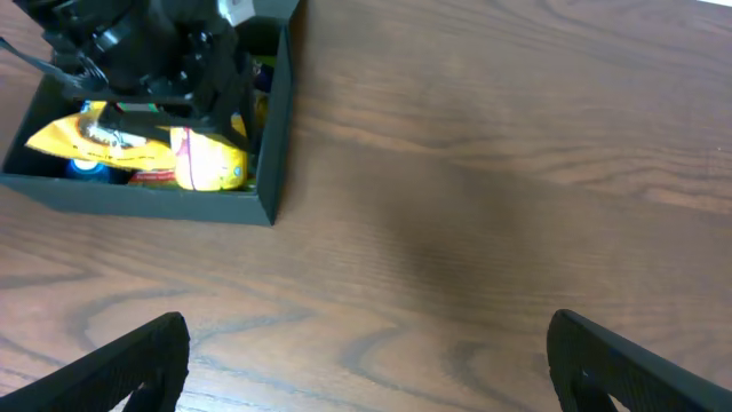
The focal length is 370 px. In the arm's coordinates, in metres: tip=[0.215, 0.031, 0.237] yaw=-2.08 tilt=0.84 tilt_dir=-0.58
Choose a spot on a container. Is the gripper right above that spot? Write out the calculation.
Container: pixel (272, 160)
Going straight down, the gripper lands at: (340, 358)
Offset right in the picture ≈ -0.068 m
Offset up in the picture ≈ 0.163 m
Picture right, in the arm's axes = (cos(yaw), sin(yaw)) = (cos(-2.08), sin(-2.08)) = (-0.487, -0.873)
Picture up, in the arm's axes = (-sin(yaw), cos(yaw)) = (0.873, -0.487)
Move = offset right × picture right + offset up × picture up = -0.068 × (-0.487, -0.873) + 0.163 × (0.873, -0.487) = (0.175, -0.020) m
Target = tip + move = (0.215, 0.031) + (0.175, -0.020) = (0.390, 0.011) m
Length of the move = √(0.175² + (-0.020)²) = 0.176 m
Lined up (within 0.02 m)? 0.176 ≥ 0.02, so no
